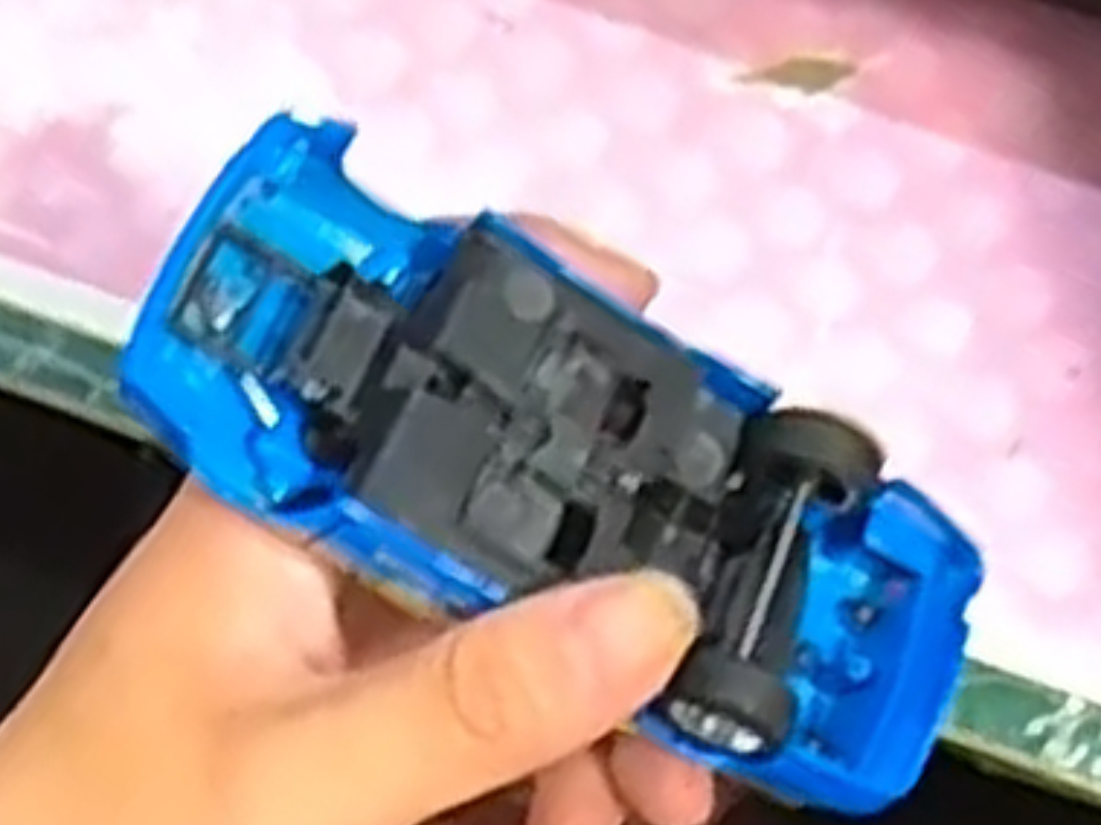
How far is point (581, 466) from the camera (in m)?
0.280
